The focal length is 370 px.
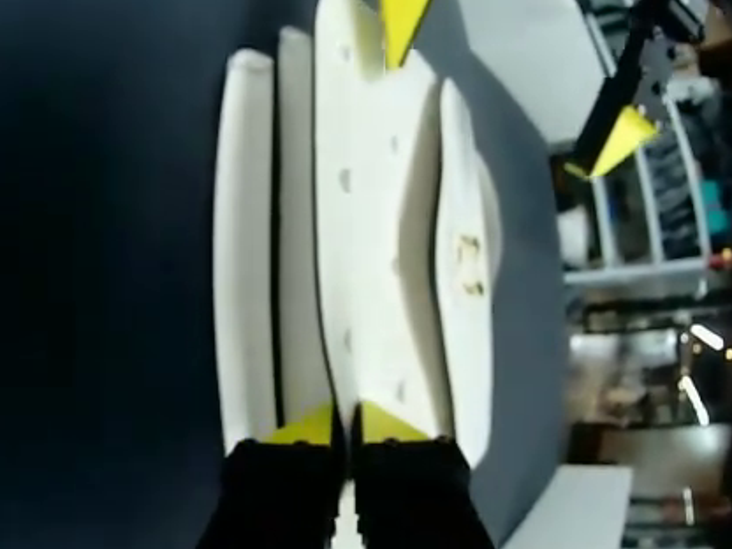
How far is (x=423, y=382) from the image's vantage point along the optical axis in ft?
0.449

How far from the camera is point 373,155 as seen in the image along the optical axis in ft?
0.421

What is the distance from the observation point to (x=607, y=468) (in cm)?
49.6

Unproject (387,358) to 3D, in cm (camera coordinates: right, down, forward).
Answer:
(0.8, 2.8, 12.4)

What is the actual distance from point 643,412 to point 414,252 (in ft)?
13.649

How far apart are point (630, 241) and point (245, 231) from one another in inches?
108.03

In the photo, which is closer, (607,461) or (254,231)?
(254,231)

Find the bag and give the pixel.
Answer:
(365, 212)

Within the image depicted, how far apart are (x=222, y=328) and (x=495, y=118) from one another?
1.258 ft

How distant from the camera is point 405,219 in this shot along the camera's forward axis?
140 mm

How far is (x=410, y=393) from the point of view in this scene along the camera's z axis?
131 mm

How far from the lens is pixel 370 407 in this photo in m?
0.104

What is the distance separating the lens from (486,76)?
15.39 inches

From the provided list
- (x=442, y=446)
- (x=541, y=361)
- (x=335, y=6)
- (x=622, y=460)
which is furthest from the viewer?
(x=622, y=460)

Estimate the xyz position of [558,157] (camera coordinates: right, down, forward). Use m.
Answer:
(1.603, -0.946, 2.687)

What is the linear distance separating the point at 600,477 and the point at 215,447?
63.8 centimetres

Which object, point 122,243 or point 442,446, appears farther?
point 122,243

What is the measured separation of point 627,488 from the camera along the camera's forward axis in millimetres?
411
